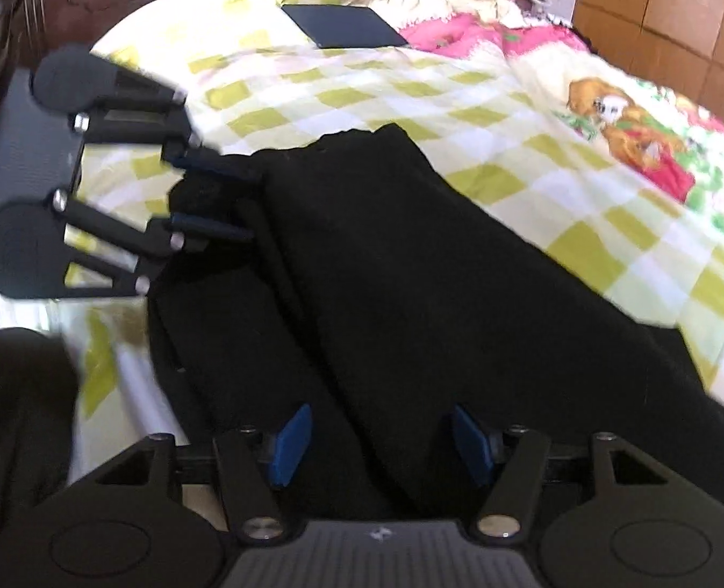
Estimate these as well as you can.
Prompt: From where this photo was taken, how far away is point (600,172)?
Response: Depth: 15.3 inches.

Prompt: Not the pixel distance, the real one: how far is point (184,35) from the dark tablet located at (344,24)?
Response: About 12.2 inches.

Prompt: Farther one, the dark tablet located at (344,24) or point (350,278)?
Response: That's the dark tablet located at (344,24).

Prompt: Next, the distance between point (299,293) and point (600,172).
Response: That's roughly 15.7 inches.

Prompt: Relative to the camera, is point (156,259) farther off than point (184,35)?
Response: nope

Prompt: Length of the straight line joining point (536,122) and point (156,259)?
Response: 16.8 inches

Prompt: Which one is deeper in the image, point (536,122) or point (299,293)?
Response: Point (536,122) is the more distant one.

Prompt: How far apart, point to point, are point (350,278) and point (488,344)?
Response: ~2.4 inches

